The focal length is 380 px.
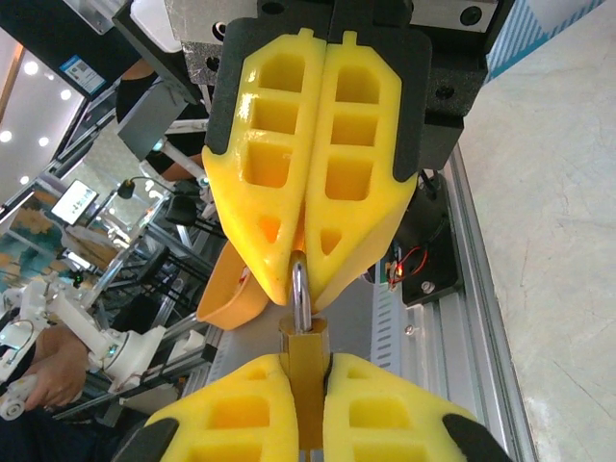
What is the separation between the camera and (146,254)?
11.611 ft

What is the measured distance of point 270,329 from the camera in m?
0.615

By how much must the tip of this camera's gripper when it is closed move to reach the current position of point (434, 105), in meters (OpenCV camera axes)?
(0.045, -0.080, 0.040)

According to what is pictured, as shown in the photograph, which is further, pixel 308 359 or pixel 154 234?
pixel 154 234

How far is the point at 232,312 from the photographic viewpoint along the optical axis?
0.656 metres

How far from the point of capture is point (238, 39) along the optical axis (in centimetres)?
9.4

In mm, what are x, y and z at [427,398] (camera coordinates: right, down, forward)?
(23, 30, 69)

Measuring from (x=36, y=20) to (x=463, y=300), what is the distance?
83.1 cm

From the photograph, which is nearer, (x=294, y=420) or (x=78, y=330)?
(x=294, y=420)

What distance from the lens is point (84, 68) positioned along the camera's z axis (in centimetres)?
71.8

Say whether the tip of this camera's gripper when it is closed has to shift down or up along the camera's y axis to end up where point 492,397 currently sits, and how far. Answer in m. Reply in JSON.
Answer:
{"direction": "down", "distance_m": 0.095}

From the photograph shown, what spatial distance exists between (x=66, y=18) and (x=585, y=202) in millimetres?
864

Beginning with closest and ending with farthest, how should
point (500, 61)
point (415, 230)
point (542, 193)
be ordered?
point (542, 193) → point (415, 230) → point (500, 61)

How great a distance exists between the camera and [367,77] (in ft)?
0.303

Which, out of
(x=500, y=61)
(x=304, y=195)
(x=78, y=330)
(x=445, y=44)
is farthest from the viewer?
(x=78, y=330)

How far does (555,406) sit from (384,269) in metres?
0.256

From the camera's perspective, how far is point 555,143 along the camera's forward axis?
1.333 ft

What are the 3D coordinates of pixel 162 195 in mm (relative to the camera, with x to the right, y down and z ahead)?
(-1346, -347, 3594)

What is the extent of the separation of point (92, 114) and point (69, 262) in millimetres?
1660

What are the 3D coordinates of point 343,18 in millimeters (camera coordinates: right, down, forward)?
(10, -53, 94)

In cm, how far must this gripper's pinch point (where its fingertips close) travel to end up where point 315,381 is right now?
1.4

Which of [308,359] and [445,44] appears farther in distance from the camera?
[445,44]

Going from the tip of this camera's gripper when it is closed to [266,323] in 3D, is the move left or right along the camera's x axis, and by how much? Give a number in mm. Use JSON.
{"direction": "left", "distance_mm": 65}

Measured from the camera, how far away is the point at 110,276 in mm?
3187

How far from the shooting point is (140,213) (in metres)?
3.454

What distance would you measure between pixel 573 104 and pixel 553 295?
9.69 inches

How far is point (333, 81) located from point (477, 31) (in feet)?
0.189
